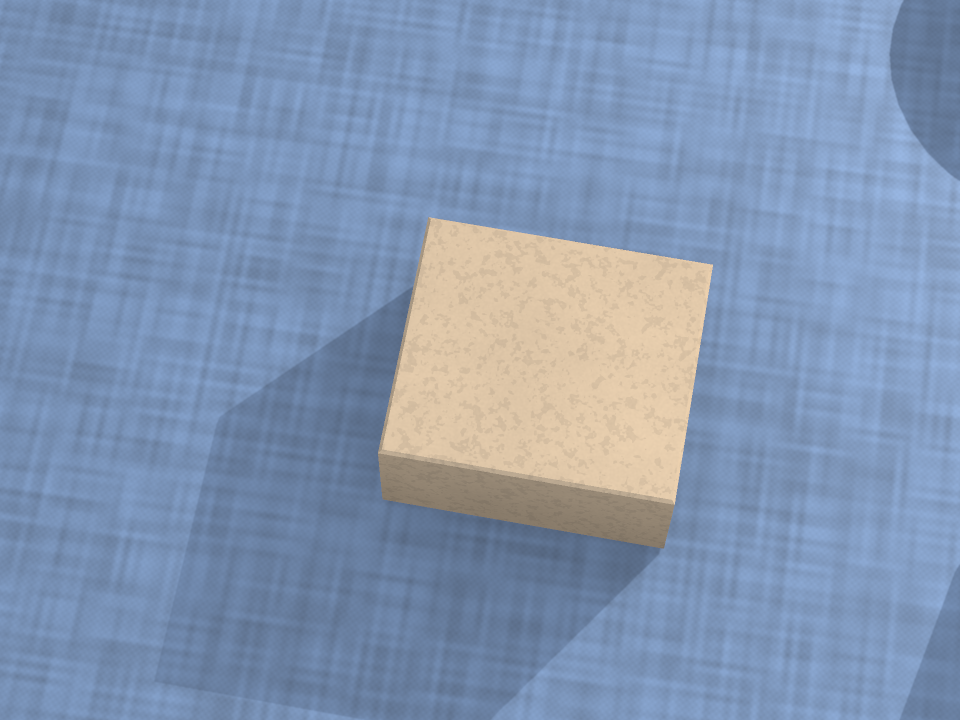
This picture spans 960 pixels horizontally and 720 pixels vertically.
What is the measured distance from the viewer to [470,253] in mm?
565

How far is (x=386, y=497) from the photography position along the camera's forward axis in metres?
0.574

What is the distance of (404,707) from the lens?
1.827 feet

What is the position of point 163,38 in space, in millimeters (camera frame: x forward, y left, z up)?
(627, 84, 85)

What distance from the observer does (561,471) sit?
1.785 ft

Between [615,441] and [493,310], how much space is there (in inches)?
1.71

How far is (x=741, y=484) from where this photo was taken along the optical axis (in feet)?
1.900

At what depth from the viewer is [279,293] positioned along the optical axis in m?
0.598

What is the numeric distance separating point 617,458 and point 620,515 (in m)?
0.017

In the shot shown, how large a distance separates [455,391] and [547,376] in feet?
0.072

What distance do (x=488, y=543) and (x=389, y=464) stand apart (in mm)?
37

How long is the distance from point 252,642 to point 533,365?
0.309 feet

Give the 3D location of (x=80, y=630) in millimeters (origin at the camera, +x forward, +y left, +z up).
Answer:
(564, 95, -65)

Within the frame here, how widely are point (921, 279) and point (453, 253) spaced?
124mm

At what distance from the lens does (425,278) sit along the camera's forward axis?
22.16 inches

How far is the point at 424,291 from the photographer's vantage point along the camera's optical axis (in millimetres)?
561

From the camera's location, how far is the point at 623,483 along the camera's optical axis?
0.543 metres

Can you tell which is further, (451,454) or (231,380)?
(231,380)

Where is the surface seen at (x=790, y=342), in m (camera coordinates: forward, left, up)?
(0.594, -0.078, 0.004)

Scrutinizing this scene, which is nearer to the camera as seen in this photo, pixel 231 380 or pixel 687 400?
pixel 687 400

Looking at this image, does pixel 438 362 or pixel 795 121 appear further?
pixel 795 121
